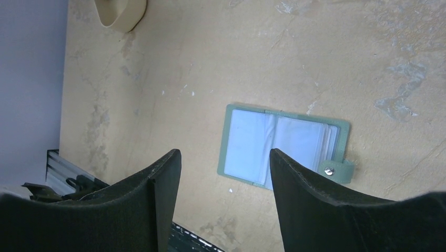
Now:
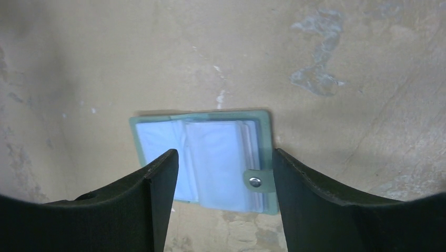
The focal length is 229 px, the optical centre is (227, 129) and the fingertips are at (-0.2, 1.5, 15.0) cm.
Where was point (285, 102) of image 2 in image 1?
[365, 119]
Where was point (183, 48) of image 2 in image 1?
[294, 65]
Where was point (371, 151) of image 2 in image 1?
[428, 170]
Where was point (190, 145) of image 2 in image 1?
[274, 135]
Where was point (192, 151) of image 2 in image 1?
[275, 140]
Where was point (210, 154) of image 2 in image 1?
[291, 144]
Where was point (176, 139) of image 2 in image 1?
[264, 128]
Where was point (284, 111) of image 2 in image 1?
[362, 126]
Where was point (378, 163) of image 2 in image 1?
[433, 181]
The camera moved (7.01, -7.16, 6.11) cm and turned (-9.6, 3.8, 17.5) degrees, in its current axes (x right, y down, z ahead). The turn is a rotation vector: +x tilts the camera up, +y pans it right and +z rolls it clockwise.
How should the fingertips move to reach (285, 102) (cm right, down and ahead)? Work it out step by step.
Same point in image 1: (365, 119)
Lens distortion: small
Corrected for the turn = (365, 119) rotated by (9.6, -3.8, -17.5) degrees = (335, 42)
Parallax in y = 42 - 102 = -60 px
Pixels from centre = 42 - 129 = -87 px
Depth = (focal length * move down - pixels from centre * move ahead) / parallax = (229 * (-7.16) - (-87) * 6.11) / (-60) = (-1639.64 - (-531.57)) / (-60) = -1108.07 / (-60) = 18.5 cm
Right of the camera = (x - centre x) * depth / focal length = (285 - 227) * 18.5 / 229 = 4.7 cm
Down from the camera = (y - centre y) * depth / focal length = (102 - 129) * 18.5 / 229 = -2.2 cm
From the fingertips = (right, down, depth) - fingertips = (4.7, -2.2, 18.5) - (-0.2, 1.5, 15.0) = (4.9, -3.7, 3.5) cm
Between the fingers? no
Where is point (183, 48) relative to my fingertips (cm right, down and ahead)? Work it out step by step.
Same point in image 1: (294, 65)
Lens distortion: small
Corrected for the turn = (294, 65) rotated by (9.6, -3.8, -17.5) degrees = (253, 7)
Parallax in x = 253 - 183 = 70 px
Pixels from centre = 253 - 227 = 26 px
Depth = (focal length * move right - pixels from centre * move ahead) / parallax = (229 * 7.01 - 26 * 6.11) / 70 = (1605.29 - 158.86) / 70 = 1446.43 / 70 = 20.7 cm
Right of the camera = (x - centre x) * depth / focal length = (183 - 227) * 20.7 / 229 = -4.0 cm
Down from the camera = (y - centre y) * depth / focal length = (48 - 129) * 20.7 / 229 = -7.3 cm
From the fingertips = (right, down, depth) - fingertips = (-4.0, -7.3, 20.7) - (-0.2, 1.5, 15.0) = (-3.8, -8.8, 5.7) cm
Between the fingers? no
